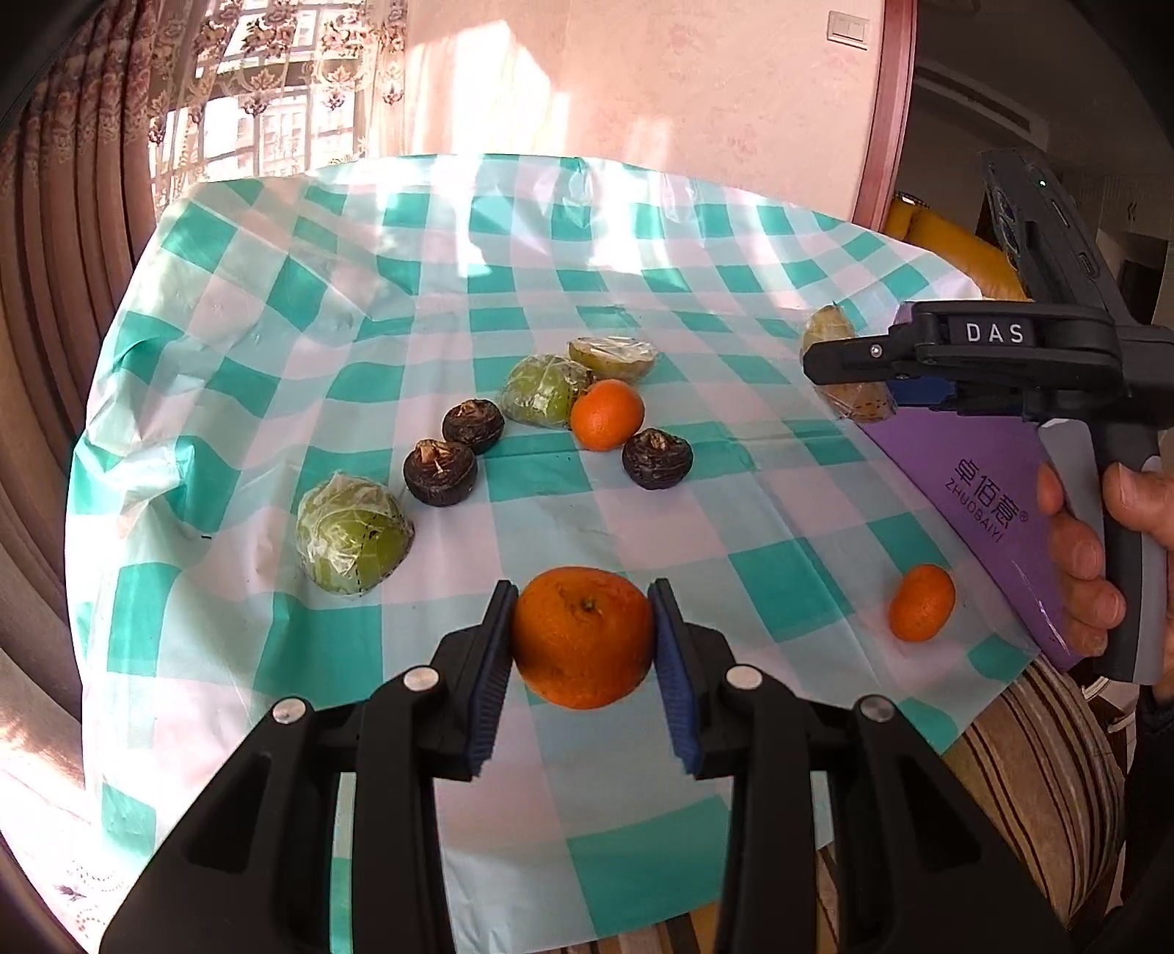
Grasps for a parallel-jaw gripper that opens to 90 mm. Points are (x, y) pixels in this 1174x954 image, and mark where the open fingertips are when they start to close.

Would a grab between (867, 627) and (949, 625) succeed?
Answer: Yes

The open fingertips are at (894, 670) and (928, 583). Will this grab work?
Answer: Yes

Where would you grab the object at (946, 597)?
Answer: [[896, 569], [914, 668]]

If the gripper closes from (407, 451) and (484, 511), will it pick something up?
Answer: Yes

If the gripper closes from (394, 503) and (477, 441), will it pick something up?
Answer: No

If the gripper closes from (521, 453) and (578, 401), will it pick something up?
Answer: No

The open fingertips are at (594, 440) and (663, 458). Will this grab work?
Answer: No

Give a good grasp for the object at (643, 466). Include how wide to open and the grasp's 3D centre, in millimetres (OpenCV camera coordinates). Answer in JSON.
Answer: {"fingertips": [[567, 470], [662, 425]], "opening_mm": 78, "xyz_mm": [20, -22, 264]}

